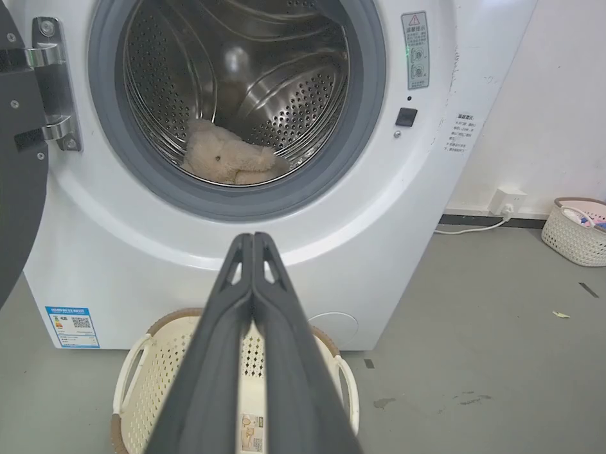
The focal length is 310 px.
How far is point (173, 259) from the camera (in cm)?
46.3
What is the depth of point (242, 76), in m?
0.685
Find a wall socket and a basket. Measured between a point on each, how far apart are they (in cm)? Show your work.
Wall socket: at (507, 194), depth ≈ 106.8 cm
Basket: at (592, 246), depth ≈ 96.8 cm
Gap in the image plane ≈ 28.3 cm
Depth gap = 106.8 - 96.8 = 10.0 cm
Total distance = sqrt(gap in the image plane^2 + depth gap^2) = sqrt(28.3^2 + 10.0^2) = 30.0 cm
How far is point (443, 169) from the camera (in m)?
0.406
